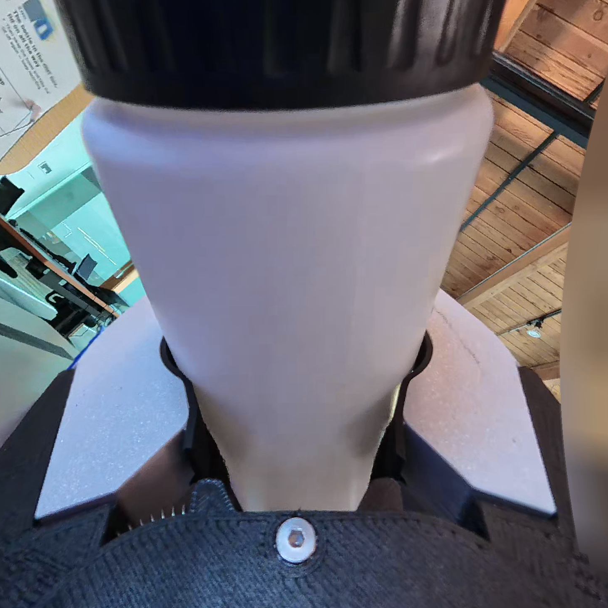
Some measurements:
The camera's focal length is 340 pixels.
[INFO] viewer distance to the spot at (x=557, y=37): 1.95 m
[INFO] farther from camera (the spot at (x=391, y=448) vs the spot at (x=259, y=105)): the spot at (x=391, y=448)
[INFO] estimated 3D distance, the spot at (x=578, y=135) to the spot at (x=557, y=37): 0.57 m
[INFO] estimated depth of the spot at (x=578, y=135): 1.93 m
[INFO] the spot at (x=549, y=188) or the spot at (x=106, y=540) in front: the spot at (x=106, y=540)
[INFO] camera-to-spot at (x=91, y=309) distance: 2.65 m
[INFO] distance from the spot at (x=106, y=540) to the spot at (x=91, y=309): 3.08 m
